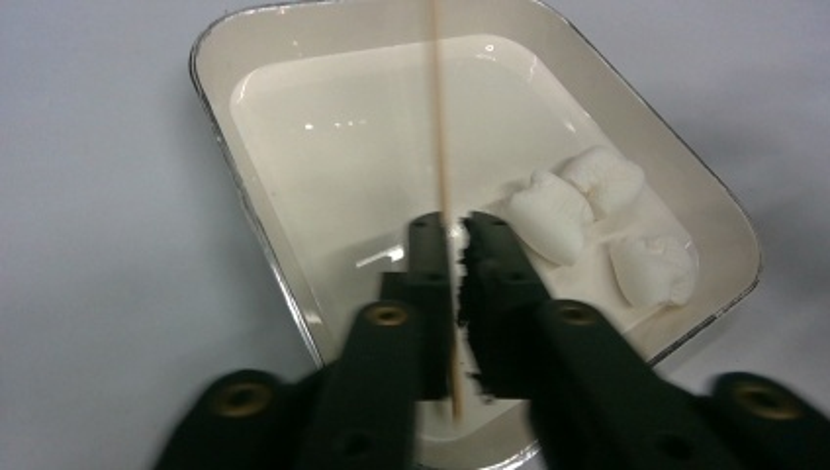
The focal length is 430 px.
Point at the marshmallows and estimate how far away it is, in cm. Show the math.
Location: (554, 210)
Edges: (523, 188), (582, 248)
Span in the image = sqrt((582 - 523)**2 + (248 - 188)**2) = 84 px
Actual span ~ 2.5 cm
Distance = focal length * actual span / span in the image = 430 * 2.5 / 84 = 12.8 cm
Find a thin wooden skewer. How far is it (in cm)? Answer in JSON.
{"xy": [437, 138], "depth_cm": 15.2}
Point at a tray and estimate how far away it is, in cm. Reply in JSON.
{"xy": [306, 175], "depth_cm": 13.0}
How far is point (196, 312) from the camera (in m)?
0.105
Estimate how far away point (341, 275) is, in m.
0.117
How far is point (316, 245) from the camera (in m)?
0.119
